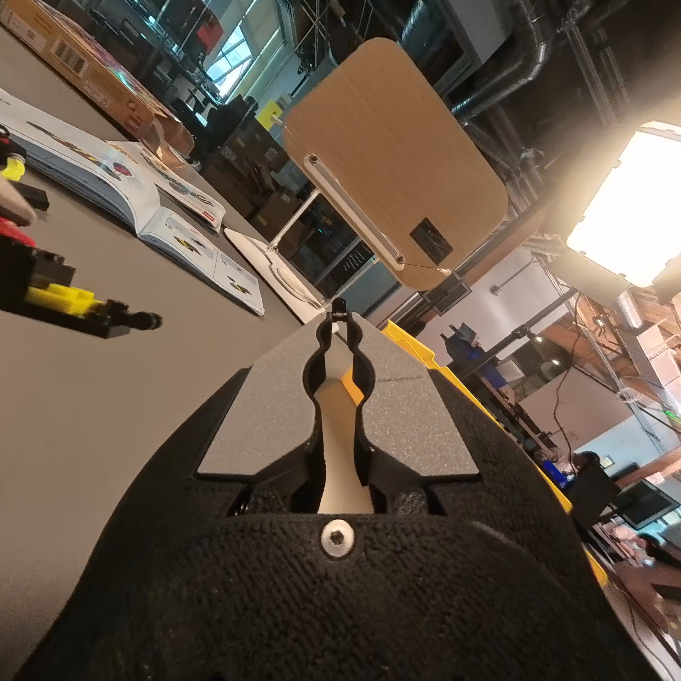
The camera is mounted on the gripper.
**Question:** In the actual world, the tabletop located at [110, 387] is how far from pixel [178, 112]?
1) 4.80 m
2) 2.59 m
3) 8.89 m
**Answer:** 1

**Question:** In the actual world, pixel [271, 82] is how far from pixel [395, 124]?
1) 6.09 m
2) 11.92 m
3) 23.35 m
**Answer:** 1

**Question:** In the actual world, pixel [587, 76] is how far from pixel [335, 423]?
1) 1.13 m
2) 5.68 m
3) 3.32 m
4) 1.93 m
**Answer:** 3

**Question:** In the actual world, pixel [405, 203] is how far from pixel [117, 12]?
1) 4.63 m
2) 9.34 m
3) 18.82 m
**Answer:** 1

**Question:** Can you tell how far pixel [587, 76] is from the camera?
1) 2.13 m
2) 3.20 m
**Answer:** 1

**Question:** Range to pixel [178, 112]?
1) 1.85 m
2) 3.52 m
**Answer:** 2

